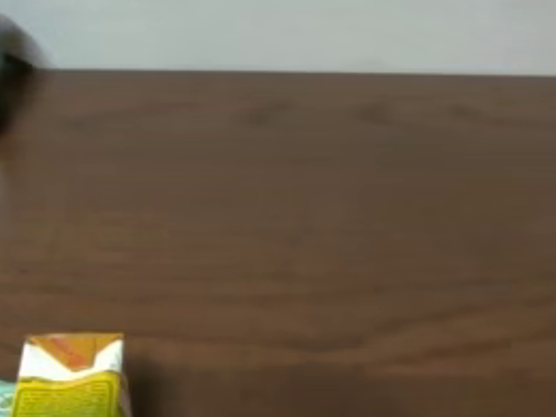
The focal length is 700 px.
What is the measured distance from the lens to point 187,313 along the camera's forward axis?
0.35 metres

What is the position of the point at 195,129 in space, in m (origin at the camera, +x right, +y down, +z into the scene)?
(-0.062, -0.059, 0.515)

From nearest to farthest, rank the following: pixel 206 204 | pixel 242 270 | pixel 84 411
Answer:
1. pixel 84 411
2. pixel 242 270
3. pixel 206 204

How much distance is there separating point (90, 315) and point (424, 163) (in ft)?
0.83

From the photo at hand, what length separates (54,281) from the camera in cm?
36.6

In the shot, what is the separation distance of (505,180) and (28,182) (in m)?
0.31

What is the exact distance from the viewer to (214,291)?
36.3 cm

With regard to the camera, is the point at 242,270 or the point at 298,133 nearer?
the point at 242,270

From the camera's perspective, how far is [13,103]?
1.772 feet

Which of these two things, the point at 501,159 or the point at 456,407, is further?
the point at 501,159

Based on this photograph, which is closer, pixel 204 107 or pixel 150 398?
pixel 150 398

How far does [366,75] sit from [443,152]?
5.50 inches

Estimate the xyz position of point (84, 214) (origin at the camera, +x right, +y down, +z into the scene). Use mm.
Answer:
(-118, 4, 416)

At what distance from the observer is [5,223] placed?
0.41 m

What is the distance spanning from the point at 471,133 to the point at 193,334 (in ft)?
0.94

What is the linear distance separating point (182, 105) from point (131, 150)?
0.260ft

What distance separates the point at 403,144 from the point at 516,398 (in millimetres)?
232

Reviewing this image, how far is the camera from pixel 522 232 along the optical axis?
1.374 ft

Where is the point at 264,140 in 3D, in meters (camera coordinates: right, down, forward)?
(-0.011, -0.050, 0.502)

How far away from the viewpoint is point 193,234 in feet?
1.33

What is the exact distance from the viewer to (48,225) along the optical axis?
406 millimetres

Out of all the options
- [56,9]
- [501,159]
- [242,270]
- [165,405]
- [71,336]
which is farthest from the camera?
[56,9]

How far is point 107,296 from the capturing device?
358 millimetres
